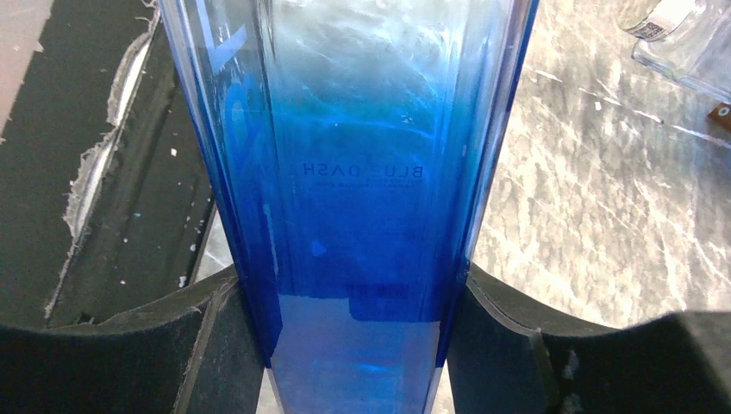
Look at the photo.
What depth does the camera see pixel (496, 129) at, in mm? about 71 millimetres
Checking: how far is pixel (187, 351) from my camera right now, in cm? about 7.4 centimetres
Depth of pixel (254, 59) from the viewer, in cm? about 6.2 centimetres
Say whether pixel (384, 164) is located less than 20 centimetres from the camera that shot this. yes
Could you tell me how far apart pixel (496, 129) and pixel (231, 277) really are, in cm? about 7.9 centimetres
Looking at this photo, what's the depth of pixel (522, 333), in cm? about 6.1 centimetres
